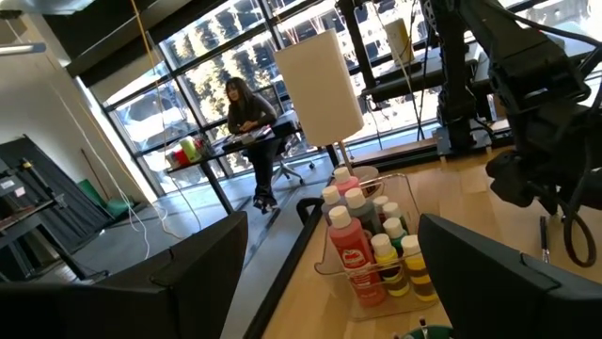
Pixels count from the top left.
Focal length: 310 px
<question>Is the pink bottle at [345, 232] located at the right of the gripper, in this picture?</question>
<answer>Yes.</answer>
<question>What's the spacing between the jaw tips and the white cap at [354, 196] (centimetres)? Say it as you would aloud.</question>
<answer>Thirty-seven centimetres.</answer>
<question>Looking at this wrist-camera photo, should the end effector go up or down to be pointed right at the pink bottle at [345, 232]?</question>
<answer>Down.</answer>
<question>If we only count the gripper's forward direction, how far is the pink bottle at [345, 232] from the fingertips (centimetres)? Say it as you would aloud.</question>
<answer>Twenty-nine centimetres.</answer>
